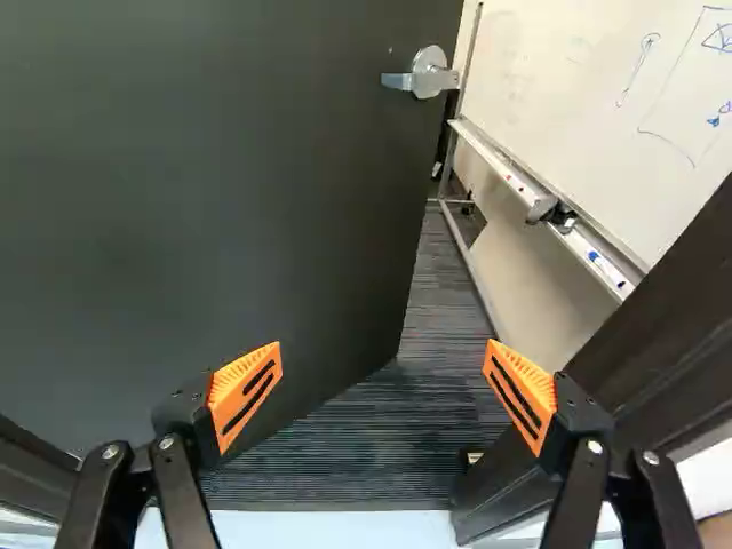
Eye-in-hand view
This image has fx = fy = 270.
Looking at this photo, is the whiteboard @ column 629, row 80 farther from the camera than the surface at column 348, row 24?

Yes.

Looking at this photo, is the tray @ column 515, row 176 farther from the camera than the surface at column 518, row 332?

No.

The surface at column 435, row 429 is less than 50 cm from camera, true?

No.

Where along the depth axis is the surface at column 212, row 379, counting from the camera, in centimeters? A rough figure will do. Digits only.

13

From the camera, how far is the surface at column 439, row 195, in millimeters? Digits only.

2166

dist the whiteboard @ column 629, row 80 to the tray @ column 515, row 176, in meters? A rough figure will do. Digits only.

0.43

